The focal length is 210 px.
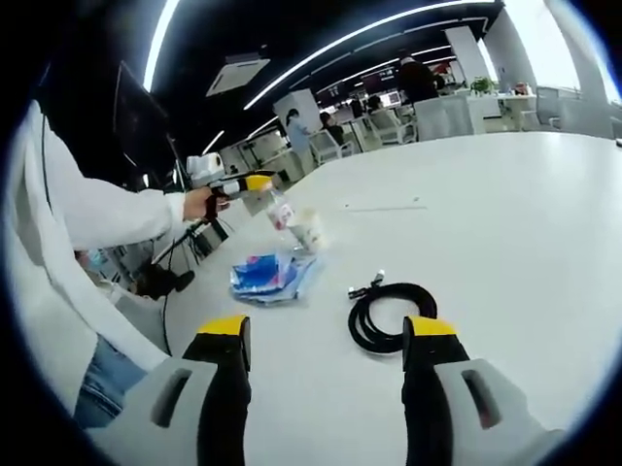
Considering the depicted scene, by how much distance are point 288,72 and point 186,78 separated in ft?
7.819

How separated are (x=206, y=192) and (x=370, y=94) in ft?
11.412

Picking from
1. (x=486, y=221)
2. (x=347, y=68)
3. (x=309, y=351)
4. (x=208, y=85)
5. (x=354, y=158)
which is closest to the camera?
(x=309, y=351)

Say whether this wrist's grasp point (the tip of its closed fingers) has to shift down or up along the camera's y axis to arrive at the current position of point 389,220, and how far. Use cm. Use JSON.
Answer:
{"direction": "up", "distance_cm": 6.7}

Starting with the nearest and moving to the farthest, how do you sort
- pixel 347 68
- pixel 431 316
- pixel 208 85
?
1. pixel 431 316
2. pixel 208 85
3. pixel 347 68

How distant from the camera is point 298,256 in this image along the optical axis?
1.475 ft

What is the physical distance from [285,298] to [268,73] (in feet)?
15.406

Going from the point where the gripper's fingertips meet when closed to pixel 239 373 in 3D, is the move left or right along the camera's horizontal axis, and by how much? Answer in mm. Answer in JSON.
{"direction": "left", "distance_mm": 44}

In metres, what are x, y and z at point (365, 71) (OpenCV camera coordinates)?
(1.146, -4.060, 4.155)

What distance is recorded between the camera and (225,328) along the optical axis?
8.5 centimetres

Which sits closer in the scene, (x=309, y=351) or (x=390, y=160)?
(x=309, y=351)

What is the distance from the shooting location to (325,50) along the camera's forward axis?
316.3 centimetres

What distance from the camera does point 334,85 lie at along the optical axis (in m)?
3.072

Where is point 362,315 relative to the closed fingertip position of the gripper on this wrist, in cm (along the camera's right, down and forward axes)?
(4.1, 5.9, 11.6)

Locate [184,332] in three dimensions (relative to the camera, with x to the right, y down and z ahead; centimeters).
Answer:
(-33.3, 25.7, 36.3)

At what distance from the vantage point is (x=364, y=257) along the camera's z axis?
357 millimetres

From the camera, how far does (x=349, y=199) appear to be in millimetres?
610

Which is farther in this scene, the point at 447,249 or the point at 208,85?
the point at 208,85

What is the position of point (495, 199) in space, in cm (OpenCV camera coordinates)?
(35.3, -5.5, 30.5)

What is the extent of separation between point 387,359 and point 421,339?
154mm

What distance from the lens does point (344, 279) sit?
1.089ft

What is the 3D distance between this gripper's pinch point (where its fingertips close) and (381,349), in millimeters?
117

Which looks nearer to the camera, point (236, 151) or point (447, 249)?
point (447, 249)

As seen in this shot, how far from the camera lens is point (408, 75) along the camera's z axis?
1.850 m

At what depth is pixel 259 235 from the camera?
0.678m

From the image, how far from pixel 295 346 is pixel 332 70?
596.6 cm

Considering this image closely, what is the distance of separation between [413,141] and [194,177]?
2.947 metres
